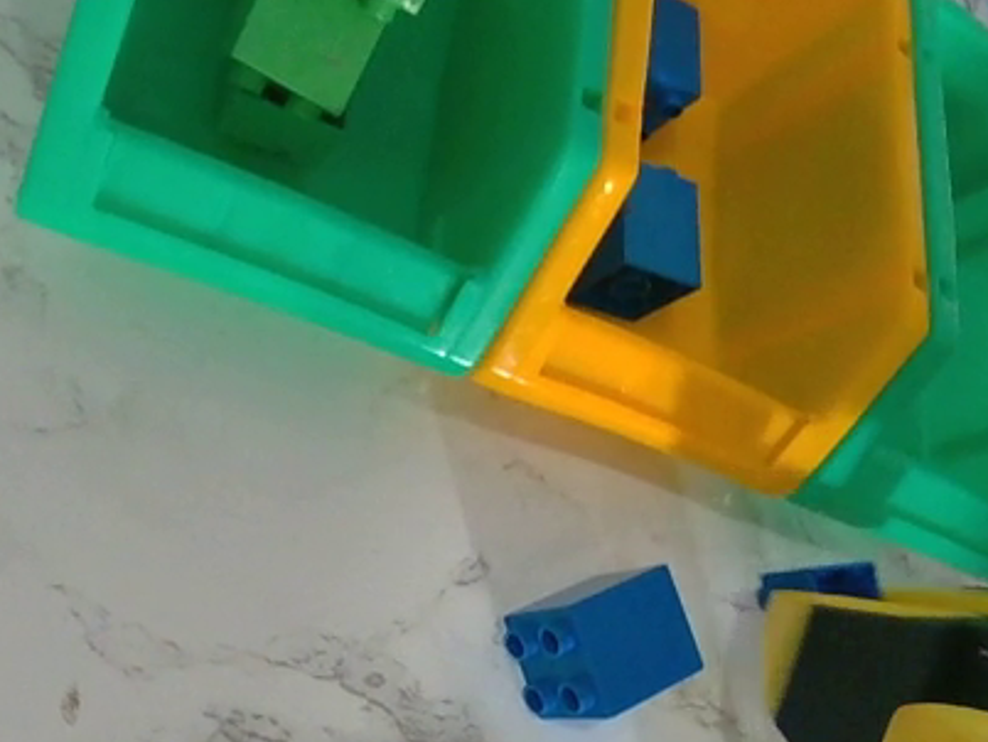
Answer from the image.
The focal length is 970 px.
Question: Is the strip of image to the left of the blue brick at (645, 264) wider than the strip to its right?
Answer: yes

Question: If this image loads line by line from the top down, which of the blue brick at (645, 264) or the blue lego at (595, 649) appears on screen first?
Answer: the blue brick

